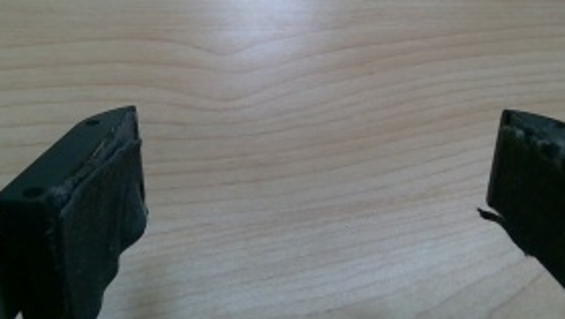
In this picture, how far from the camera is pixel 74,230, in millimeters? Roughly 69 mm
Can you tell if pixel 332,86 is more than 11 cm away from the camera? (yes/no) Yes
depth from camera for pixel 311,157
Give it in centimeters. Roughly 15.1 cm
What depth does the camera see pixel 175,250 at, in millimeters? Roughly 125 mm
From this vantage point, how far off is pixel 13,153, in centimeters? Roughly 13.4 cm
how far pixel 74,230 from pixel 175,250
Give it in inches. Roughly 2.3 in
